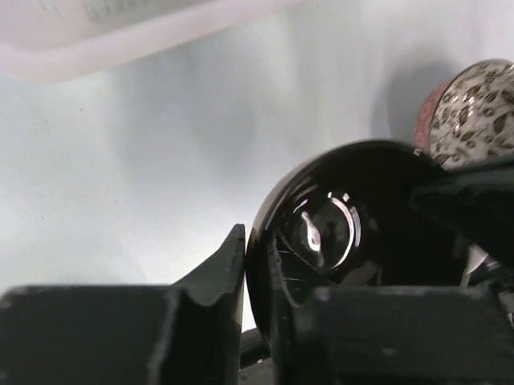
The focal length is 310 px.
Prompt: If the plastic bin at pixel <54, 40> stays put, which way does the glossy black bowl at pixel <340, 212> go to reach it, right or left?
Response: Left.

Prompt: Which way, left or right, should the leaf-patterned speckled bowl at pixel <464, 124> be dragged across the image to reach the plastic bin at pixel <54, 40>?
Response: Left.

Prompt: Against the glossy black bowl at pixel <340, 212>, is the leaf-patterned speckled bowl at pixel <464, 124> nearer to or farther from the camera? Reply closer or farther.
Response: Farther.

